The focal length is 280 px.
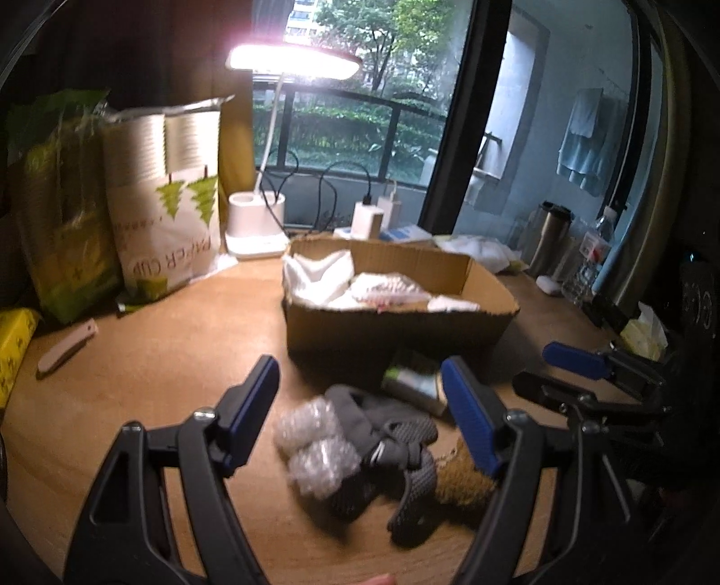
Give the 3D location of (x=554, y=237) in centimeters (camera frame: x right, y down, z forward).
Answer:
(42.5, -11.2, 47.5)

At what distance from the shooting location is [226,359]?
237 millimetres

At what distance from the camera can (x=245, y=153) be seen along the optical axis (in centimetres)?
37.1

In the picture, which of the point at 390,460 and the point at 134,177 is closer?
the point at 390,460

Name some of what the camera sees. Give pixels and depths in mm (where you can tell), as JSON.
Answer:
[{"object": "cardboard box", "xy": [396, 324], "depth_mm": 250}, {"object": "paper cup bag", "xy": [167, 203], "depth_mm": 227}, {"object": "brown plush keychain", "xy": [459, 477], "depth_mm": 156}, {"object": "small tissue pack", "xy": [414, 383], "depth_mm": 230}, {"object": "green bag", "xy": [59, 216]}, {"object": "lit desk lamp", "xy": [257, 221], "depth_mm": 395}]

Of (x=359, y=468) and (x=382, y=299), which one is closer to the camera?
(x=359, y=468)

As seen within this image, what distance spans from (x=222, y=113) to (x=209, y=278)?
25.1cm

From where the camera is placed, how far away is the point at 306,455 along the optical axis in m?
0.154

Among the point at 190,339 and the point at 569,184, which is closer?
the point at 190,339

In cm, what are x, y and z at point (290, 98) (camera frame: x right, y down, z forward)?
(-13.8, -39.4, 45.5)

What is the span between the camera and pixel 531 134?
1.664 metres

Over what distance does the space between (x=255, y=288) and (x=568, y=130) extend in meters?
2.220

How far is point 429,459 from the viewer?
0.555 feet

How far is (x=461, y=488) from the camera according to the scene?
14.9cm

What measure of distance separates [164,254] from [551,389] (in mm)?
361

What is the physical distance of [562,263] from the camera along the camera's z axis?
0.511 meters

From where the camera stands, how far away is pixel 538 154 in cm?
163.3

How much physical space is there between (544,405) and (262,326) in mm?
265
